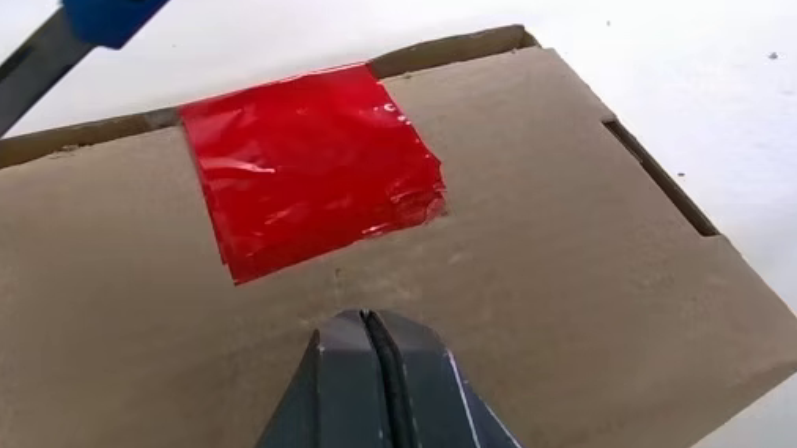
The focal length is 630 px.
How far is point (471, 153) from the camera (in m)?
0.128
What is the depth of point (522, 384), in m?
0.099
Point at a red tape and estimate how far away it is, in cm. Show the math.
Location: (312, 164)
Opposite edges: (205, 196), (416, 135)
Apparent span = sqrt((416 - 205)^2 + (196 - 135)^2) = 220 px
Physical span ≈ 4.5 cm
Distance from the camera = focal length * physical span / apparent span = 630 * 4.5 / 220 = 12.9 cm
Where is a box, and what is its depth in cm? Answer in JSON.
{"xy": [103, 379], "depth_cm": 10.0}
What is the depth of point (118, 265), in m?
0.114
